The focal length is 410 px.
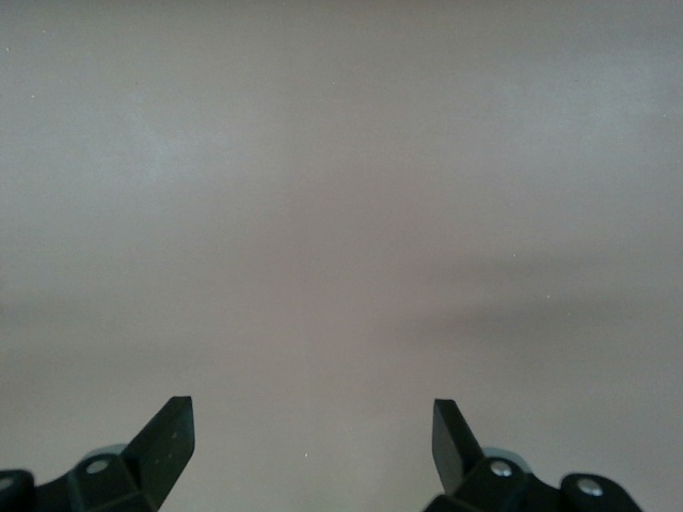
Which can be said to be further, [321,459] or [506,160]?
[321,459]

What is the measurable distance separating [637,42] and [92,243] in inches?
30.18

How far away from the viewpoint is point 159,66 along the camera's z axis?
0.53 metres

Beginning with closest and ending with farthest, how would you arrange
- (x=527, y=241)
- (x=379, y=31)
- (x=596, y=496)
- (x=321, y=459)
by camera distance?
(x=596, y=496)
(x=379, y=31)
(x=527, y=241)
(x=321, y=459)

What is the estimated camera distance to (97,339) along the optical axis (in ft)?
1.92

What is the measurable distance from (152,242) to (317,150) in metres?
0.26

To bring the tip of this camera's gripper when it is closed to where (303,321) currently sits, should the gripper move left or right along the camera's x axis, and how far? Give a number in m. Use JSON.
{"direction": "left", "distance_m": 0.046}

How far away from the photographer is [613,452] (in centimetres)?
61.7

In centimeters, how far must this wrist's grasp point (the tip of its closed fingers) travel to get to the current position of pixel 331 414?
47.4

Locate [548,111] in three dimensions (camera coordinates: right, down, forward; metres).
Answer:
(0.267, -0.192, 0.537)

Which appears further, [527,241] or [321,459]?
[321,459]

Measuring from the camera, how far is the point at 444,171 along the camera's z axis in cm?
55.0

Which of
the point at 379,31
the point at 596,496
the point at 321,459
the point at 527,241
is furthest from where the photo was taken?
the point at 321,459

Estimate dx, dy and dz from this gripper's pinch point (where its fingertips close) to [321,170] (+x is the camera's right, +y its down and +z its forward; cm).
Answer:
(-1.9, -17.6, 38.5)

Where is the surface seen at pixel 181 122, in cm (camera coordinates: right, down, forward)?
(-21.2, -17.7, 53.7)

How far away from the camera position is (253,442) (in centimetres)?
61.3

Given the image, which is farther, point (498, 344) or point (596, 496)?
point (498, 344)

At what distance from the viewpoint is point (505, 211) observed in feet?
1.83

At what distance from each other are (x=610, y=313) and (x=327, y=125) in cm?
47.6

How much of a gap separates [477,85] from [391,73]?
11.3cm

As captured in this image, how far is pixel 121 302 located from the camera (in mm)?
577

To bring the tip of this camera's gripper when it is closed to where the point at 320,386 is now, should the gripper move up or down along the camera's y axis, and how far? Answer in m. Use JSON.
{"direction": "down", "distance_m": 0.128}

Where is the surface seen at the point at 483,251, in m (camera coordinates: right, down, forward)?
(0.192, -0.009, 0.567)

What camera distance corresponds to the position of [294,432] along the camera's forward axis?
61.1 centimetres

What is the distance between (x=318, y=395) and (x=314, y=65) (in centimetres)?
45.3

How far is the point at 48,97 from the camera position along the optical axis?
1.746ft

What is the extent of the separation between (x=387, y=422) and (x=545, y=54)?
1.797 feet
